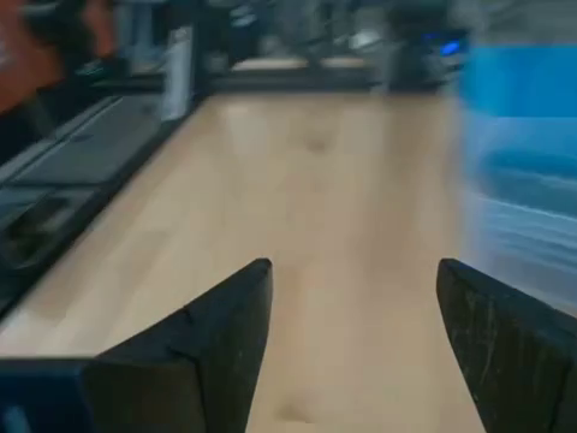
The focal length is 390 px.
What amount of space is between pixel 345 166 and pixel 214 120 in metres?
0.241

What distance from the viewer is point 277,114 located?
58.5 cm

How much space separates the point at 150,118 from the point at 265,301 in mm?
595

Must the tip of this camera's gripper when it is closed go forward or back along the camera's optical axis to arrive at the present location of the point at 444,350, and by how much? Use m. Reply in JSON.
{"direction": "forward", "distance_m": 0.145}

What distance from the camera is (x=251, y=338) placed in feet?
0.270

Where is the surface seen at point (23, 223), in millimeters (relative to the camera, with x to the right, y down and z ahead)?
(-238, 6, 371)

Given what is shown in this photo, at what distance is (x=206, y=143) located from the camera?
534 millimetres

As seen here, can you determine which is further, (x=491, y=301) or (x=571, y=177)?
(x=571, y=177)

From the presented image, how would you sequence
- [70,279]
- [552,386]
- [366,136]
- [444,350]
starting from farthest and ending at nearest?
[366,136] > [70,279] > [444,350] > [552,386]

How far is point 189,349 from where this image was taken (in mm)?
62

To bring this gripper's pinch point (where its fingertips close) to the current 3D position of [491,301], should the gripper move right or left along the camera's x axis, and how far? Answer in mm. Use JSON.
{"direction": "right", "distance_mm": 22}

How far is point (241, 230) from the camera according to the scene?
0.380 meters

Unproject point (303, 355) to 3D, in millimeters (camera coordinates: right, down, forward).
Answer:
(11, 94, 266)

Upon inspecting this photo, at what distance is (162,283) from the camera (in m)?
0.337

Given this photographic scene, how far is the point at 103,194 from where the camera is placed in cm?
46.0

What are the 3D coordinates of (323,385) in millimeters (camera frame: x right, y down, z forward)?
(23, 107, 247)

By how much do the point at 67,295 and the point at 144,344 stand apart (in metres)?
0.322

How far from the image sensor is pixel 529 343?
0.217 feet

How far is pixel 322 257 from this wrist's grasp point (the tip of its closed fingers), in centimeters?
23.0

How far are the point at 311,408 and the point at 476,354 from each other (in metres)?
0.175

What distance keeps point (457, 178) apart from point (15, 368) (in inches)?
16.79

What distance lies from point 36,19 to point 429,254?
0.677 m

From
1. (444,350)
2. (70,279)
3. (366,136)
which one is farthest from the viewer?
(366,136)

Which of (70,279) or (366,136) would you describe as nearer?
(70,279)

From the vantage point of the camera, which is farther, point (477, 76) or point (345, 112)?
point (345, 112)

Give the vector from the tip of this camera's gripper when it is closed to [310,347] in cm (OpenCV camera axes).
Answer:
(-0.4, 7.2, 16.2)

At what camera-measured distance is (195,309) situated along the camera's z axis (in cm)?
7.6
